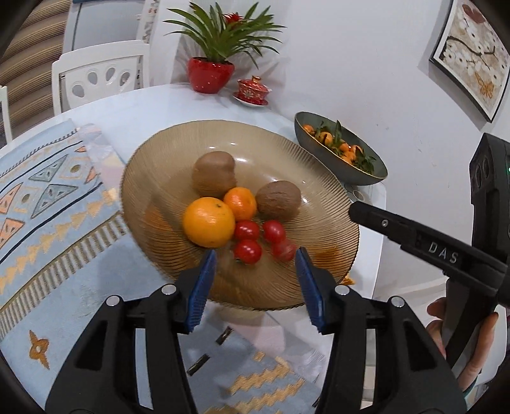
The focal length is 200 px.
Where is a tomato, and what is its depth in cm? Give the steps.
Position in the image: (247, 250)
Edge pixels: (233, 251), (261, 251)
Apparent size = 261 - 233 = 28 px
Real size ~ 3.0 cm
Distance = focal length * real size / apparent size = 200 * 3.0 / 28 = 21.4 cm
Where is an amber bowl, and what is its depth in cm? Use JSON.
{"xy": [156, 194], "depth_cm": 21.5}
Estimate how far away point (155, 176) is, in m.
0.214
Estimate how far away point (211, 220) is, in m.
0.187
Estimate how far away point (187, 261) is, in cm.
18.2
